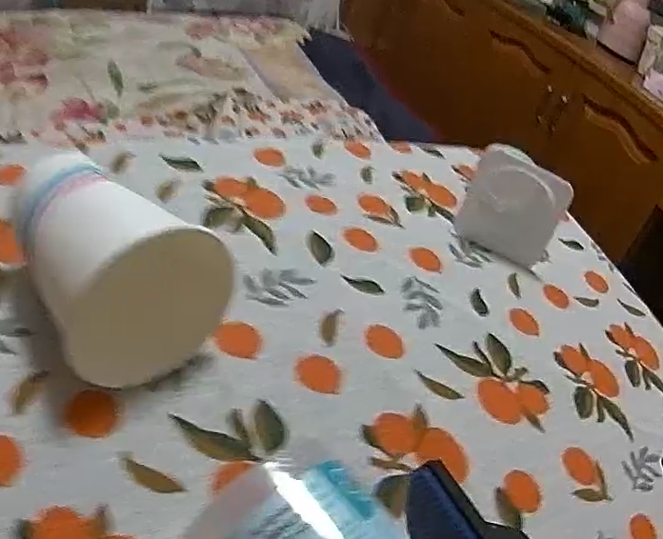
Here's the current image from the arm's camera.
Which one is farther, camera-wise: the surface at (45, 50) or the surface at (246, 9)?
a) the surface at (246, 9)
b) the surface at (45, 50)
a
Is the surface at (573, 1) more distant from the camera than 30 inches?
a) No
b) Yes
b
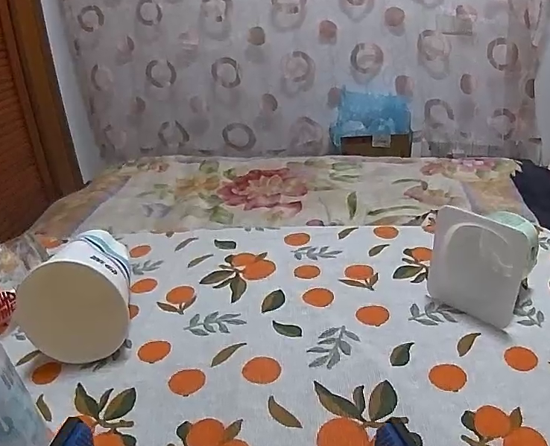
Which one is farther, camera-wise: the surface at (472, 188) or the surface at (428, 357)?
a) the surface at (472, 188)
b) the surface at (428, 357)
a
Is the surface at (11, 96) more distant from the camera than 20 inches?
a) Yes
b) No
a
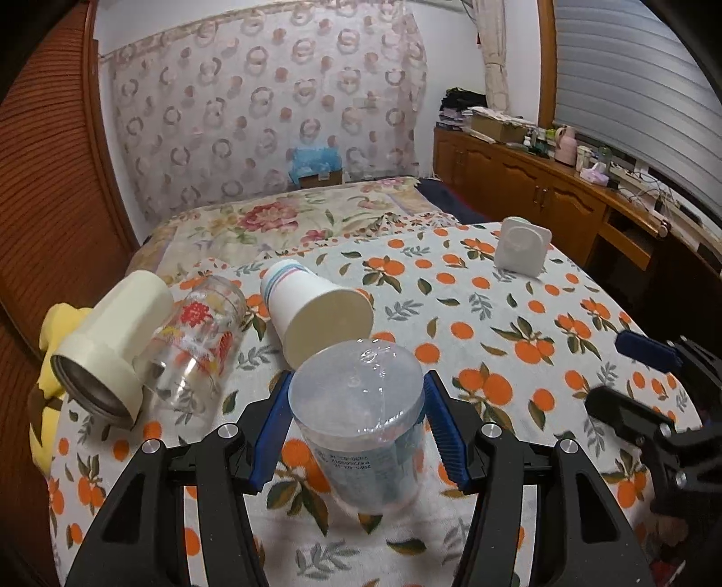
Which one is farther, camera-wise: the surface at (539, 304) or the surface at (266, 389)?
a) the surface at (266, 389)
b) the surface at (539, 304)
b
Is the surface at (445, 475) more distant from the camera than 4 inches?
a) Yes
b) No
a
